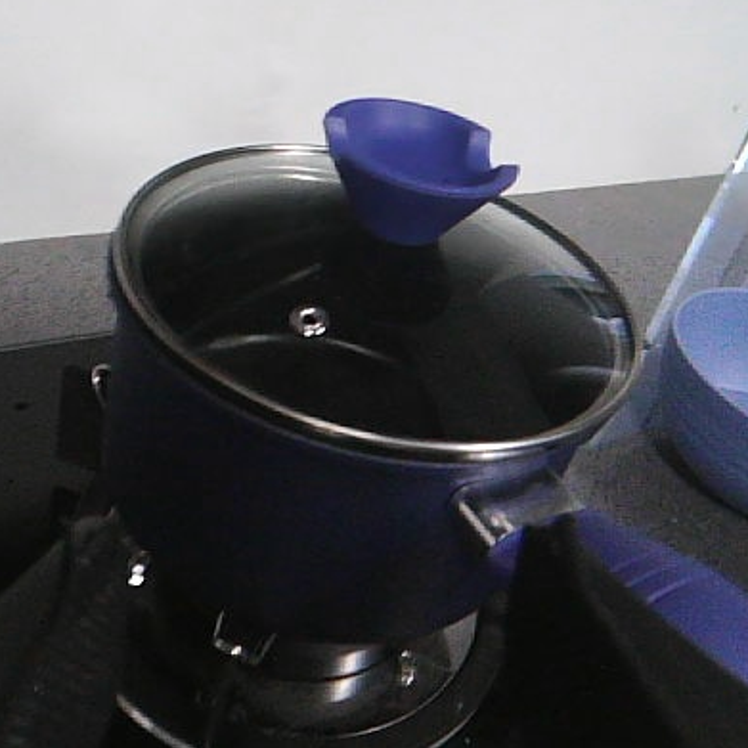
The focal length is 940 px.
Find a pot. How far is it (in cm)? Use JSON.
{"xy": [345, 416], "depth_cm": 23.4}
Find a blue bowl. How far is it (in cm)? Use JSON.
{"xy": [395, 148], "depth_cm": 28.6}
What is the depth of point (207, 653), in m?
0.329
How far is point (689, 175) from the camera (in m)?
0.845
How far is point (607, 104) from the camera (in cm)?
72.5
